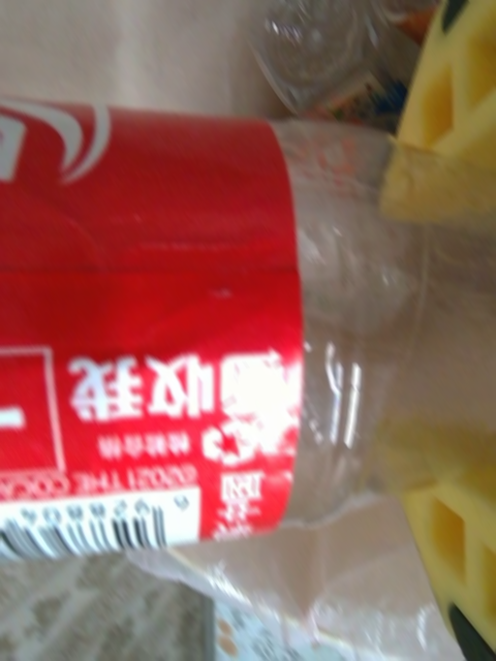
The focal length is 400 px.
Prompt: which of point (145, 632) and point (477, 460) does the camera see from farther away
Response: point (145, 632)

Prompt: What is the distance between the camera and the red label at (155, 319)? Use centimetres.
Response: 5.2

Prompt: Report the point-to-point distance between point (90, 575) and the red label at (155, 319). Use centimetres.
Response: 49.6

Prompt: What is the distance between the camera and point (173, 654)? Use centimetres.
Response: 62.9

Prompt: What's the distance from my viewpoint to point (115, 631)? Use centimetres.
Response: 49.0

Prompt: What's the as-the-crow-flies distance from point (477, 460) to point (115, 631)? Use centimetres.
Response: 59.1

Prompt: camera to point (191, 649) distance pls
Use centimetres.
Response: 68.2

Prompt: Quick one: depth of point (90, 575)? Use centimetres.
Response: 43.5

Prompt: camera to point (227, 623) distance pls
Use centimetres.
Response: 63.3

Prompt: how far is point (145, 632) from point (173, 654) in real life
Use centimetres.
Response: 12.5

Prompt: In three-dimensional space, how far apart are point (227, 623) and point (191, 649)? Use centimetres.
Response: 11.5

